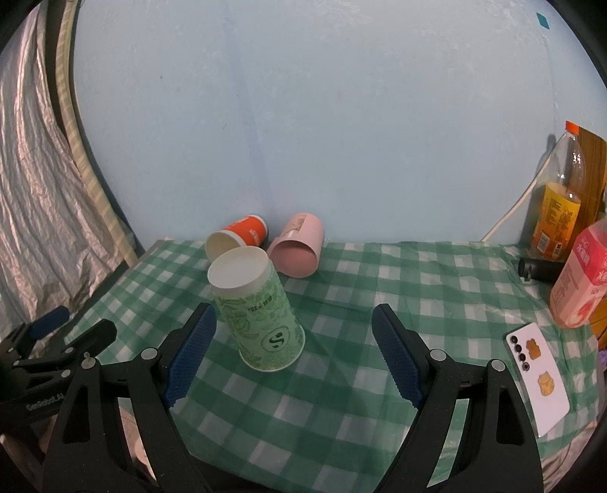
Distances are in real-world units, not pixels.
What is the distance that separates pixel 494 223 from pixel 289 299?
406 millimetres

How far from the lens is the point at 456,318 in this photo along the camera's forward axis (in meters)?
0.251

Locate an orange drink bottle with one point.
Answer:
[558, 212]

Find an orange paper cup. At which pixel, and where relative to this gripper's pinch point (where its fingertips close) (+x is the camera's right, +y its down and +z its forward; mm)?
(237,237), offset (-95, -52, 246)

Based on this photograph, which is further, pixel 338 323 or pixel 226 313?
pixel 338 323

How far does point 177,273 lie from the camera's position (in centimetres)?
44.6

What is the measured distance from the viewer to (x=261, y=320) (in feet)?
0.687

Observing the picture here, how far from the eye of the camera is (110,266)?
567mm

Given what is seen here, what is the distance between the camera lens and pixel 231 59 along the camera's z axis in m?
0.288

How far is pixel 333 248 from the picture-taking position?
0.431 meters

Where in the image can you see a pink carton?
(581, 281)

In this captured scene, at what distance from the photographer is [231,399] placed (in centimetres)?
22.5

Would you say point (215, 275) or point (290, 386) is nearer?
point (215, 275)

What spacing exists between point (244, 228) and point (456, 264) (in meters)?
0.380

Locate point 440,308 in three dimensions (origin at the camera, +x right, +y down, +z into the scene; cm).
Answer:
(20.3, 8.5, 27.3)

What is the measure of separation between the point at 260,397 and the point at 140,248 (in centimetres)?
67.8

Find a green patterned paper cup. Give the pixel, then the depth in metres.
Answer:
[258, 311], 0.204 metres

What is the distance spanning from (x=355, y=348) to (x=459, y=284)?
0.198m

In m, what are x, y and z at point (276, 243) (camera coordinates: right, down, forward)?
(-0.028, -0.006, 0.357)

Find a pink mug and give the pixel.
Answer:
(298, 252)

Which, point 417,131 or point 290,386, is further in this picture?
point 417,131

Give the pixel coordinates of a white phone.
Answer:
[539, 376]

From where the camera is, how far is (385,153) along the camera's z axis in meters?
0.328
